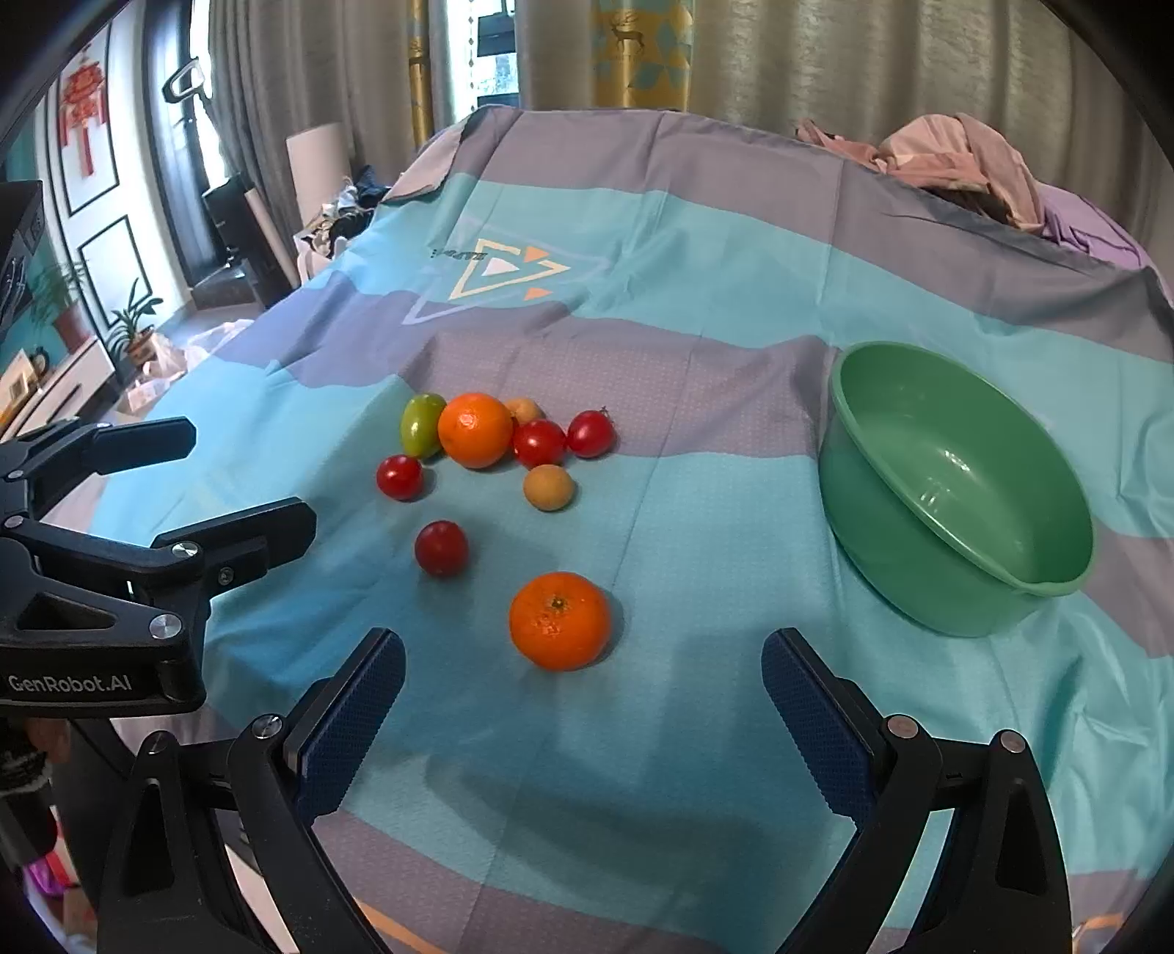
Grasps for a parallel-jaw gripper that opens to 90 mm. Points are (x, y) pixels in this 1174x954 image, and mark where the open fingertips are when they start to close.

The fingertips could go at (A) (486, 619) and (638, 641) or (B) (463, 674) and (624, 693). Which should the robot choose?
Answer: A

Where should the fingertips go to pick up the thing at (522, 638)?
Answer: [[486, 633], [635, 623]]

